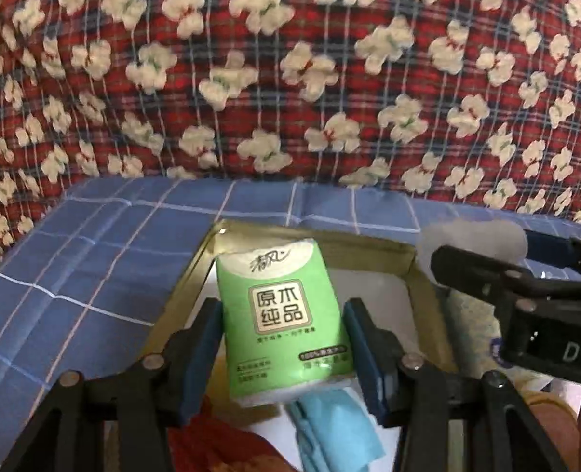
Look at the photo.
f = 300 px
Q1. the depth at the spot at (183, 31)? Give it in metres.
A1. 0.283

Q2. Is the spot at (261, 40) or the spot at (104, 353) the nearer one?
A2. spot at (104, 353)

Q3. Work out which of the spot at (126, 434) and the spot at (396, 304) is closer to the camera.
A3. spot at (126, 434)

